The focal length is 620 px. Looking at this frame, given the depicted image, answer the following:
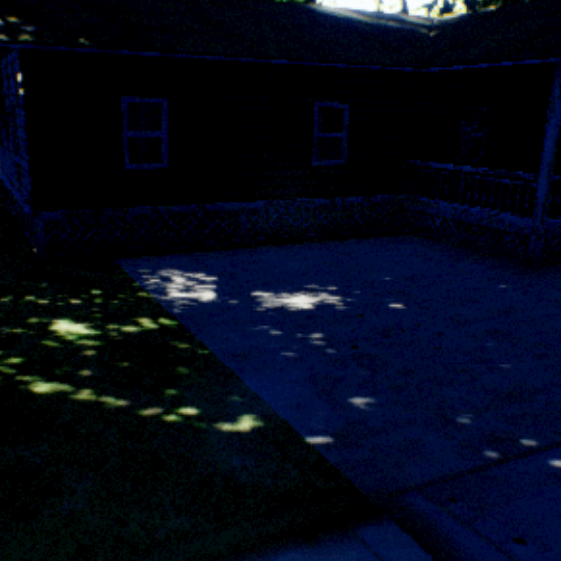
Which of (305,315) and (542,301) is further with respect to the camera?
(542,301)

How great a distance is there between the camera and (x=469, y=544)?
4.80 m

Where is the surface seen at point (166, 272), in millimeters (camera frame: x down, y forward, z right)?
(-153, 12950, -2417)

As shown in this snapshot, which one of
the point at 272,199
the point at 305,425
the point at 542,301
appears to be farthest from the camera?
the point at 272,199

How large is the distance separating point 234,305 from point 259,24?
369 inches

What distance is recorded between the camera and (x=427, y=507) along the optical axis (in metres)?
5.30

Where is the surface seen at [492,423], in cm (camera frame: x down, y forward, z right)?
(159, 687, 234)

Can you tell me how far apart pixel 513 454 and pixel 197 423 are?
330 cm

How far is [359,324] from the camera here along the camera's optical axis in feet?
32.8

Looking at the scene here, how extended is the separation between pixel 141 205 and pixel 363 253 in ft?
18.0

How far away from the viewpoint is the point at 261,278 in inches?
499

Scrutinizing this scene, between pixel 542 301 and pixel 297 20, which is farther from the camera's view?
pixel 297 20

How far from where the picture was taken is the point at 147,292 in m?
11.5

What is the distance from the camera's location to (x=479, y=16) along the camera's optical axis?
20.2 metres

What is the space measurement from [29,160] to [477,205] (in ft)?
37.0

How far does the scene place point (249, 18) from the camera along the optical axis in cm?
1713

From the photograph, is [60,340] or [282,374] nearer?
[282,374]

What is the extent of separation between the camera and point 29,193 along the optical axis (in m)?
13.7

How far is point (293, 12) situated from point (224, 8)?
8.26ft

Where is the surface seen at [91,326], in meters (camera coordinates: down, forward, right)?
(0.73, 9.59, -2.98)

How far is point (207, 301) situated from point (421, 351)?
158 inches

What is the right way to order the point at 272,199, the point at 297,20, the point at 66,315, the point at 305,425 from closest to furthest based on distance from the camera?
1. the point at 305,425
2. the point at 66,315
3. the point at 272,199
4. the point at 297,20

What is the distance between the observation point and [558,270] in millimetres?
13945
